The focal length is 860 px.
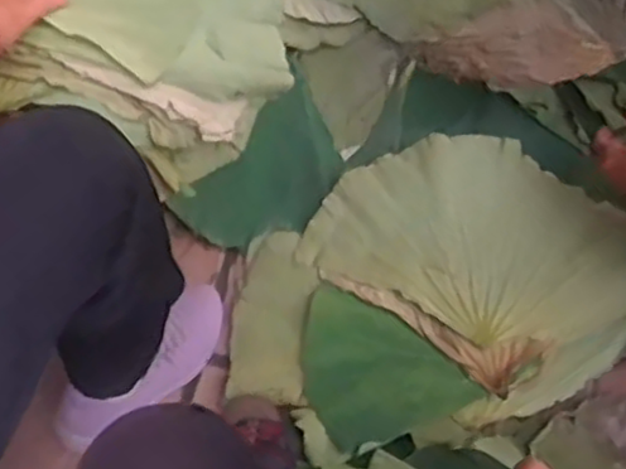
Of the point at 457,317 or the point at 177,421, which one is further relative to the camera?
the point at 457,317

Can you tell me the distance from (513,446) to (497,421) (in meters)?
0.043

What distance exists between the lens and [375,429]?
91.0 cm

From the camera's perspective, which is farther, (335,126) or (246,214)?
(335,126)

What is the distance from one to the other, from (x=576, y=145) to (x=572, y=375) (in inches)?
13.99

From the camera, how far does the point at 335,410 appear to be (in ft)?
3.048

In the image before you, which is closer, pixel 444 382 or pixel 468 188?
pixel 444 382

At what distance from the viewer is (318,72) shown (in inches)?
47.87

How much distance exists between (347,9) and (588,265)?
1.593 ft

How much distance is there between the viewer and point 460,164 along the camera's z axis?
1.061 meters

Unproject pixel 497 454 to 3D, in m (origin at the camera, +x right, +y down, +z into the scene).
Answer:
(0.192, 0.229, 0.897)

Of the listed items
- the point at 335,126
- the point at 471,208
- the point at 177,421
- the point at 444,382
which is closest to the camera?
the point at 177,421

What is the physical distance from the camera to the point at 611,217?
3.501ft

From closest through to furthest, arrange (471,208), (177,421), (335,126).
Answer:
(177,421)
(471,208)
(335,126)

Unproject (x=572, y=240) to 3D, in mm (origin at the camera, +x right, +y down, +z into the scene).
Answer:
(315, 7, 1047)

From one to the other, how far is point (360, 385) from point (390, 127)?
0.352m

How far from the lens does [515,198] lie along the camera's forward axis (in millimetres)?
1054

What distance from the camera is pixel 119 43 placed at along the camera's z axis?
2.566 feet

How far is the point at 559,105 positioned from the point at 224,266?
0.510 meters

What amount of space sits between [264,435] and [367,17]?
62.5cm

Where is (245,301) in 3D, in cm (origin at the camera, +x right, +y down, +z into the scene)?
(-7.9, 7.9, 100.9)

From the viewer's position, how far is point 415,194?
103.8 cm

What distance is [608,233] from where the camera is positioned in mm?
1056
